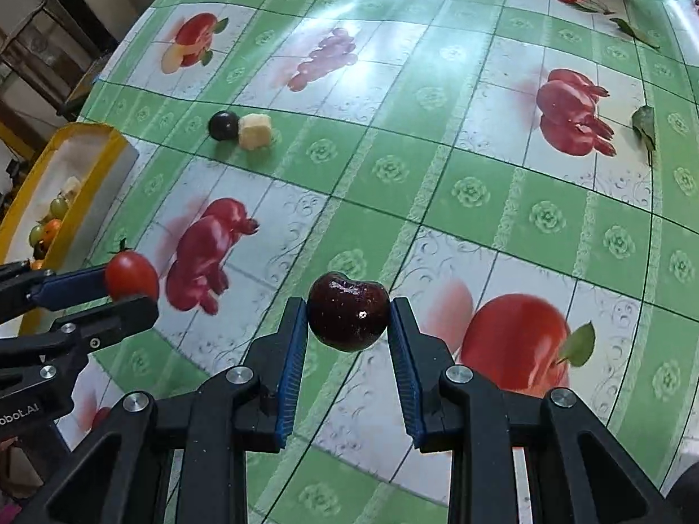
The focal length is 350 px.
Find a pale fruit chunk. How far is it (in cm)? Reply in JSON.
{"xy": [254, 129], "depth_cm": 24.6}
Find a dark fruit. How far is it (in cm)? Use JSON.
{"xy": [348, 312], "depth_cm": 11.3}
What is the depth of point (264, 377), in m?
0.079
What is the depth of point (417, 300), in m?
0.179
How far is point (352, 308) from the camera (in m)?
0.113
